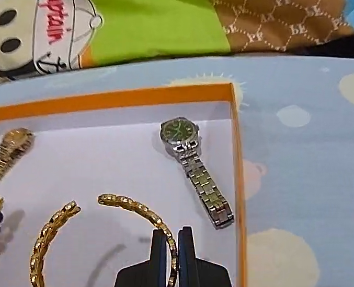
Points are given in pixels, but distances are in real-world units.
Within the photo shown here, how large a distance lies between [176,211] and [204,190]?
0.065 feet

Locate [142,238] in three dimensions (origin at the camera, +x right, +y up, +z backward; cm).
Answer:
(-1.9, -5.2, -17.1)

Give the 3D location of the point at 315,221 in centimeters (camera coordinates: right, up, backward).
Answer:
(7.5, -4.2, -16.2)

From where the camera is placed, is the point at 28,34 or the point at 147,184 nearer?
the point at 147,184

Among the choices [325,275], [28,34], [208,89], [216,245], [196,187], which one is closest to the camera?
[325,275]

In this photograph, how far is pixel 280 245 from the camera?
15.6 cm

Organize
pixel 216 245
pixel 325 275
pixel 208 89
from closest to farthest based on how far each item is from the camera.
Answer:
1. pixel 325 275
2. pixel 216 245
3. pixel 208 89

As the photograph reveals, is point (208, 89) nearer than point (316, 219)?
No

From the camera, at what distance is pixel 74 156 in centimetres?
22.5

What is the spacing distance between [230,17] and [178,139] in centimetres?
20.3

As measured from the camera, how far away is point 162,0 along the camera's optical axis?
348 mm

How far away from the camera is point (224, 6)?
33.4 cm

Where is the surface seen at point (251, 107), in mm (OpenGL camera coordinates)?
(55, 27, -234)

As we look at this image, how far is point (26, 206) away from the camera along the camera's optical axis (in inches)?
7.82

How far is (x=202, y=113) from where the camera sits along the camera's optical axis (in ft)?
0.73

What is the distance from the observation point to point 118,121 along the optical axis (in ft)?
0.78

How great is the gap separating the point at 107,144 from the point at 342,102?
179mm

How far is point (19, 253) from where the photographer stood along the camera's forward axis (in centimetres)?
17.4

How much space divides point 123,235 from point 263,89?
15.5cm

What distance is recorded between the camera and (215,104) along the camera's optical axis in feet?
0.72

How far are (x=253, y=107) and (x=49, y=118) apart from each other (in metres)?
0.16

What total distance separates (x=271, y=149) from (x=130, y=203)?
111mm

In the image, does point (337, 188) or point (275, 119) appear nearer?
point (337, 188)
